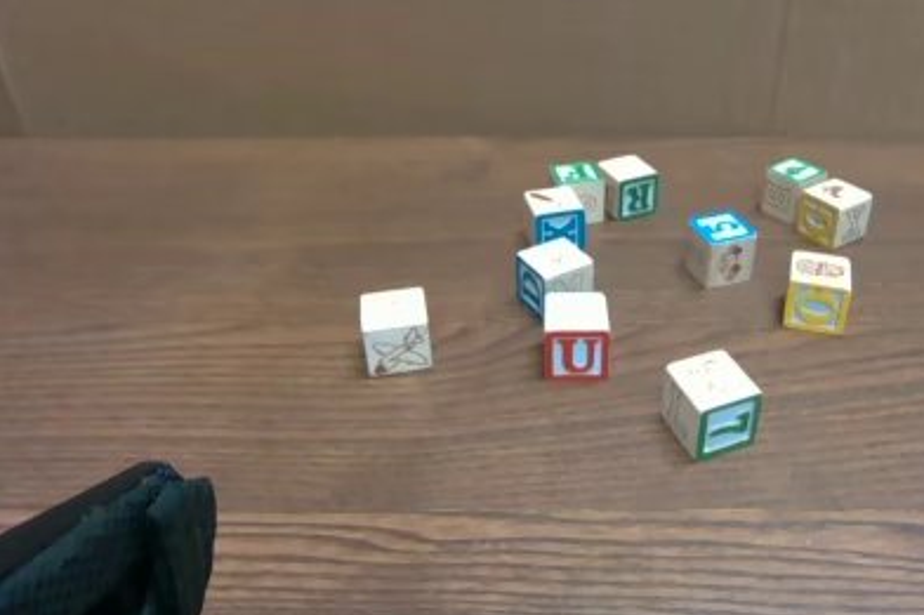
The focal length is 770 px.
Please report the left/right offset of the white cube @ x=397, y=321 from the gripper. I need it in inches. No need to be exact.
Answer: Left 3 inches.
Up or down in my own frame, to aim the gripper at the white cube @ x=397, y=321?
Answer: Down.
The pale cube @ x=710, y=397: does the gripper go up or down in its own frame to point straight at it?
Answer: Down.
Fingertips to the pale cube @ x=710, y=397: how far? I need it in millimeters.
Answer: 227 millimeters.
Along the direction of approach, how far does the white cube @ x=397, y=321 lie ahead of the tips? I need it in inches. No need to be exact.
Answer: 9 inches.
